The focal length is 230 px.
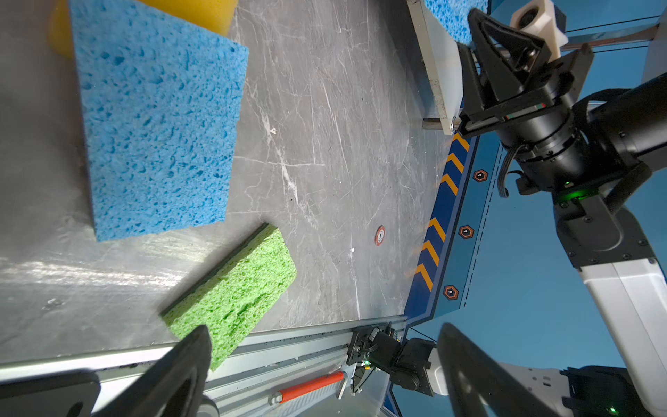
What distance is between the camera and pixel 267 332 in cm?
28.8

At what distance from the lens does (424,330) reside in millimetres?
770

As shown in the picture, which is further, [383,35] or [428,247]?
[428,247]

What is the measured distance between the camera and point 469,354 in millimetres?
77

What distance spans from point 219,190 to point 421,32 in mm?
339

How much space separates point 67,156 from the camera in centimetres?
13.2

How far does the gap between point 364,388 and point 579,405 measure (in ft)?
1.371

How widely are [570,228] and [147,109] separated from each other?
1.223 feet

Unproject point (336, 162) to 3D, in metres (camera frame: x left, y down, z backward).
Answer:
(-0.015, -0.055, -0.325)

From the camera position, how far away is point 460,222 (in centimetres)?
81.4

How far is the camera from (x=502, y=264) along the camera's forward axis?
0.718m

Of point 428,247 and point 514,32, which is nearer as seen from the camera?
point 514,32

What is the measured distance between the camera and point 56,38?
0.120m

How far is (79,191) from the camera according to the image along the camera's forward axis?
0.138m

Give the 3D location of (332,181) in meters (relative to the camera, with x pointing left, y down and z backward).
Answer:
(-0.010, -0.030, -0.328)

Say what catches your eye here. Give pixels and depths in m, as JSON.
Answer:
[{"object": "bench", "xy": [90, 275], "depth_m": 0.149}]

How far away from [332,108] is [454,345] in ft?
0.890

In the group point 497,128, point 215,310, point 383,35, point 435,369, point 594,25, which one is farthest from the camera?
point 594,25
